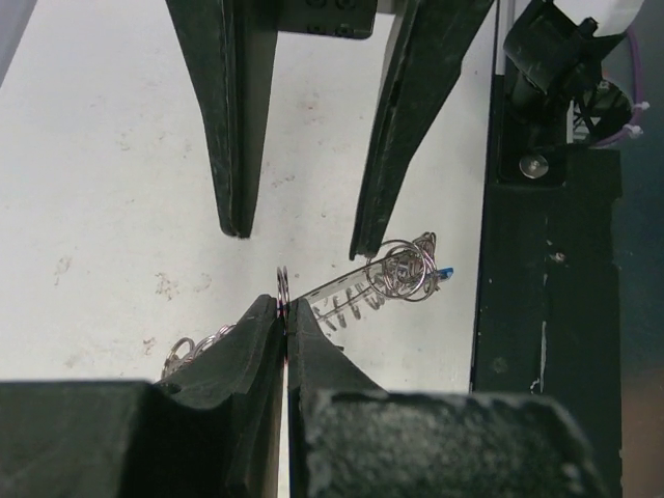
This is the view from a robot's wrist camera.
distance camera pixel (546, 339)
46.2 centimeters.
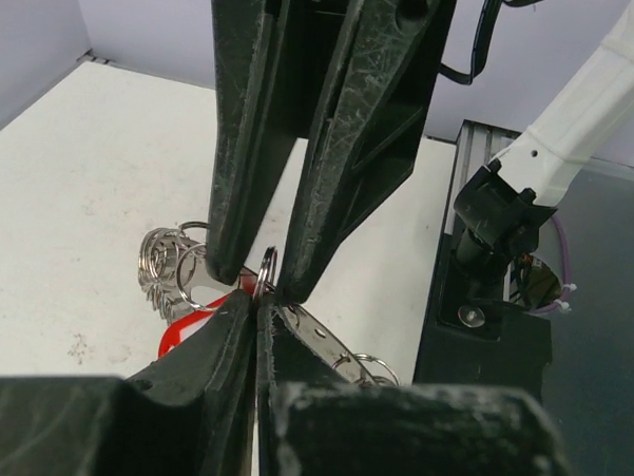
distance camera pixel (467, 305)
55.3 centimeters.
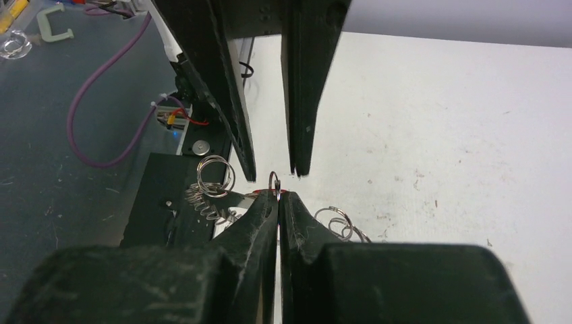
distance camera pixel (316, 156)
50.9 centimeters.
